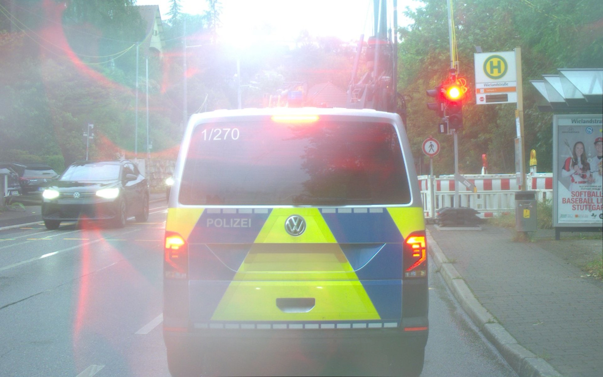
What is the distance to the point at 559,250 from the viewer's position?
1716 centimetres

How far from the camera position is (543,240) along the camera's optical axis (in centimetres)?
1867

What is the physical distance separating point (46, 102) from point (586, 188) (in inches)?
665

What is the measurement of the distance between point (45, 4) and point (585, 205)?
3159 cm

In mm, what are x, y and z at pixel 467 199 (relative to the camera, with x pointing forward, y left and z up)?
(22574, -3519, -297)

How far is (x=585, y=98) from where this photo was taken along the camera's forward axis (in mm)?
15832

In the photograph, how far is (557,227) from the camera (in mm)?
22116

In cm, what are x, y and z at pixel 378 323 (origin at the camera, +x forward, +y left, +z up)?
(699, -52, -90)

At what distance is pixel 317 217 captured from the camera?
697cm

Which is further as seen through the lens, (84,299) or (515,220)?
(515,220)

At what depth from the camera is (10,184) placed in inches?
1258

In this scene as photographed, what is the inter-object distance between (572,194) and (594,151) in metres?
0.85

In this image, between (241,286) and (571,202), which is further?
(571,202)

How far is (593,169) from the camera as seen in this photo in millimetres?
18946

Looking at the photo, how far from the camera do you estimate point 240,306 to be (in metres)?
7.01

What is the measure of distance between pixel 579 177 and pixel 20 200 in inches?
750

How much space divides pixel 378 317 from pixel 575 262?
9.31 m

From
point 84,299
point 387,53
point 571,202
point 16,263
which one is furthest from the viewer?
point 387,53

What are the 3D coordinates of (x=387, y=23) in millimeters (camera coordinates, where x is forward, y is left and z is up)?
(58078, -4741, 8637)

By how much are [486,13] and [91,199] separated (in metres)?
13.9

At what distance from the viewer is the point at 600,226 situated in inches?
747

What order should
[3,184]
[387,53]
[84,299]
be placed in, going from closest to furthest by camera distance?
[84,299], [3,184], [387,53]
